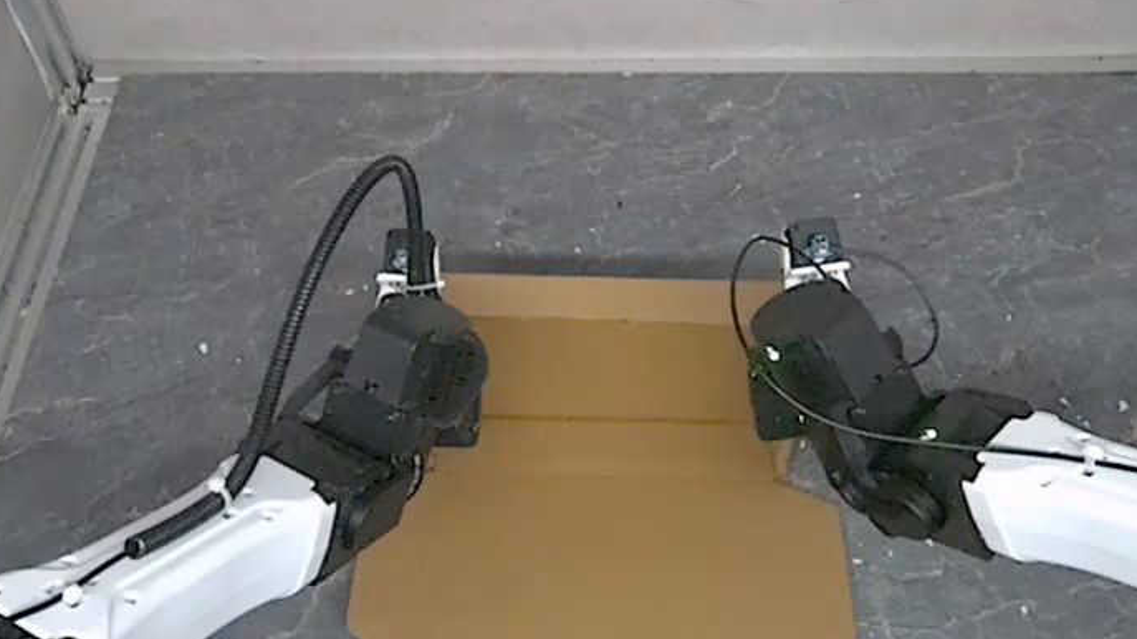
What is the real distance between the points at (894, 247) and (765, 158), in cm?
15.3
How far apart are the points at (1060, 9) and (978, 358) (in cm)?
40.9
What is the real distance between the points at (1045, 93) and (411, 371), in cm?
80.5
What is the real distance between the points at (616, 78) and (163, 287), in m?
0.48
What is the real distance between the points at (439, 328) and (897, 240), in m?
0.55
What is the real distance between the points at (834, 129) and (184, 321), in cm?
63.5
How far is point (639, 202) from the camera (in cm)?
112.4
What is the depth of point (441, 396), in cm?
71.0
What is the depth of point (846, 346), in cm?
66.9
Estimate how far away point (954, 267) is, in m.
1.08
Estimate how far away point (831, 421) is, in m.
0.69
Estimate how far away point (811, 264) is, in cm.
77.5
